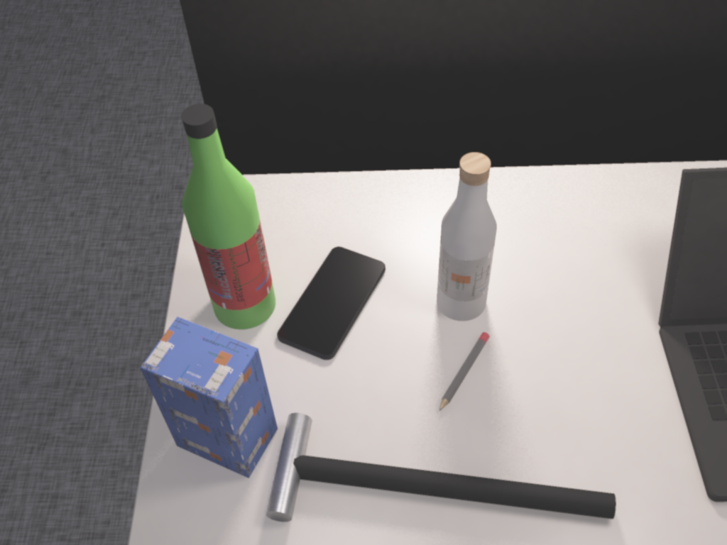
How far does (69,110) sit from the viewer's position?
2409mm

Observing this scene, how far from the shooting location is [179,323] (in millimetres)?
793

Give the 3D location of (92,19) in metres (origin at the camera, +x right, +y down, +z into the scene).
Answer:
(-0.878, -0.820, 2.681)

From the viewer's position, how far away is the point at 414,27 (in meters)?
1.195

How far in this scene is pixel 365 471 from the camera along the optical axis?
840 mm

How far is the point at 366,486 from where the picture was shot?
2.761ft

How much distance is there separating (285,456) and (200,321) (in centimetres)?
22.4

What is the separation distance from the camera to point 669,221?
1065mm

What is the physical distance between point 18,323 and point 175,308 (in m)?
1.107

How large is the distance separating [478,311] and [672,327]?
222mm

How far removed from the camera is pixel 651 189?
110.0 centimetres

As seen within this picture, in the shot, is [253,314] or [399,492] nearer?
[399,492]

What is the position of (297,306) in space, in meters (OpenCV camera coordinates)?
(-0.080, 0.040, 0.991)

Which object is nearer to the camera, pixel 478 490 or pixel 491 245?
pixel 478 490

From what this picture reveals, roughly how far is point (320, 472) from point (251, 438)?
78mm

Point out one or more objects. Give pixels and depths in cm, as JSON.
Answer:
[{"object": "box", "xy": [212, 395], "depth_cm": 74.3}, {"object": "pencil", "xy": [464, 370], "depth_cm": 92.8}]

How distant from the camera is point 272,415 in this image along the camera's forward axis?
34.31 inches

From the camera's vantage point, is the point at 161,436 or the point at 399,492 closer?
the point at 399,492
